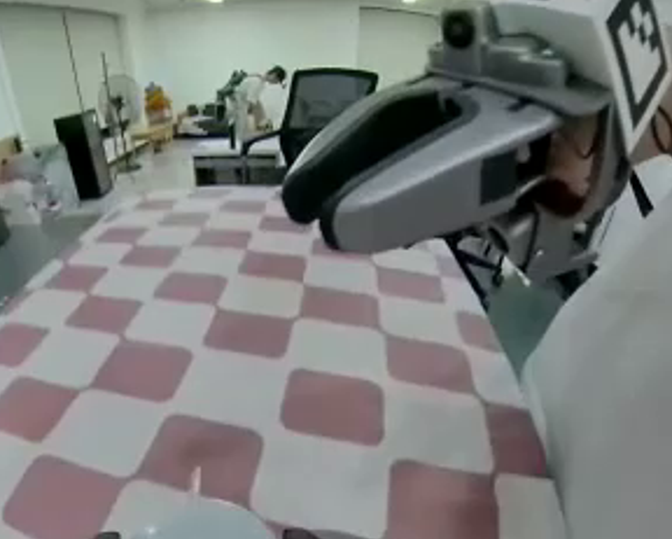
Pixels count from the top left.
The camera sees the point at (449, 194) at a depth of 142 millimetres.
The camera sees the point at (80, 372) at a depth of 253 millimetres.
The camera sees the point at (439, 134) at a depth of 148 millimetres.
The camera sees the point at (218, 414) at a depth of 247 millimetres.
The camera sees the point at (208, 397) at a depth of 259 millimetres.
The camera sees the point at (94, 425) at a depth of 210 millimetres.
